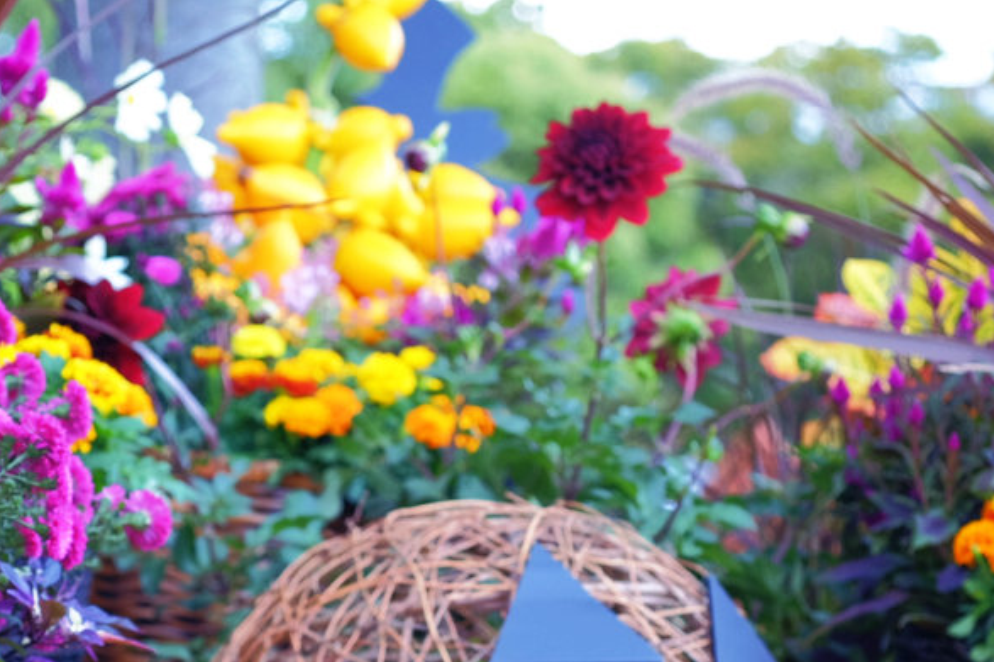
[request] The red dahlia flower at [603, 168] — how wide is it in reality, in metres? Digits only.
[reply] 0.12
